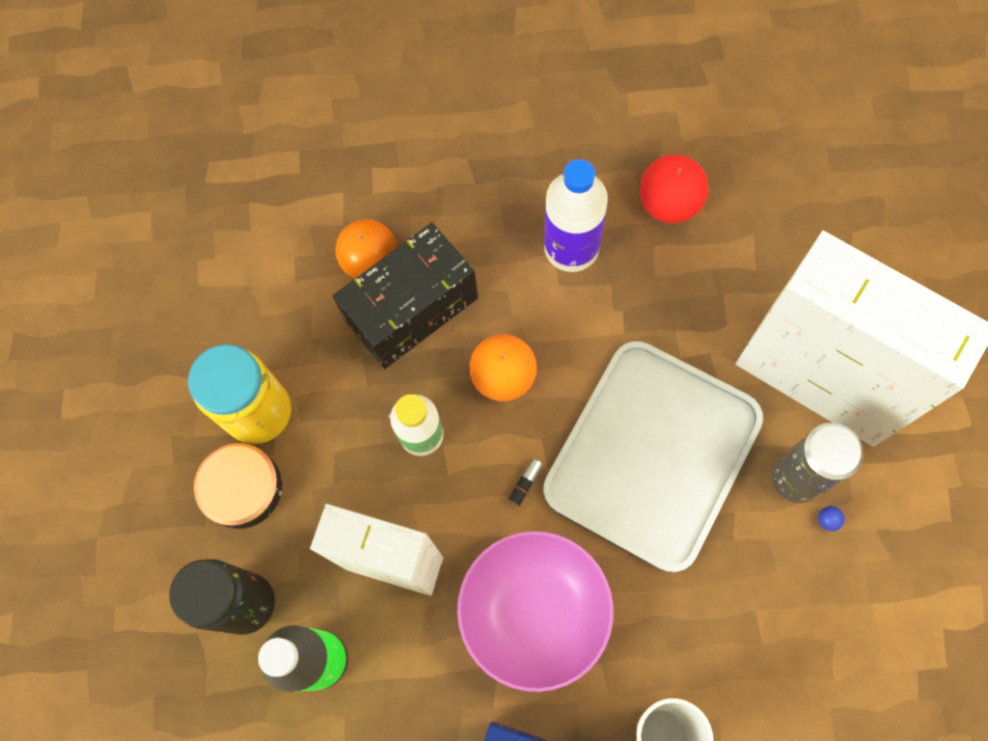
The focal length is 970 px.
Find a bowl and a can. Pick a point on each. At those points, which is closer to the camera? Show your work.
Bowl: pixel (535, 611), depth ≈ 97.2 cm
Can: pixel (817, 462), depth ≈ 87.7 cm
Comparison: 87.7 < 97.2
Closer: can
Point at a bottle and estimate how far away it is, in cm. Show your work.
Position in the image: (303, 659)
Opposite edges: (303, 626), (303, 690)
Apparent span = 690 - 626 = 64 px
Real span ≈ 5.3 cm
Distance = focal length · real span / apparent span = 970 · 5.3 / 64 = 80.3 cm
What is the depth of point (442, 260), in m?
1.007
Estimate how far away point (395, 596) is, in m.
0.985
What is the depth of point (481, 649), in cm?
94.3
